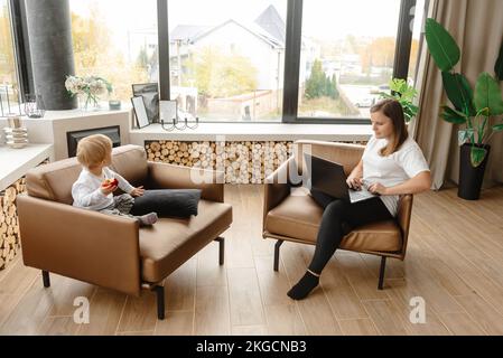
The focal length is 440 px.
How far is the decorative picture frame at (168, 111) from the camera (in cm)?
422.3
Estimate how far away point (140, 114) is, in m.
4.006
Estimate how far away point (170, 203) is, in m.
2.387
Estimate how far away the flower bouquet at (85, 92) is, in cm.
358.0
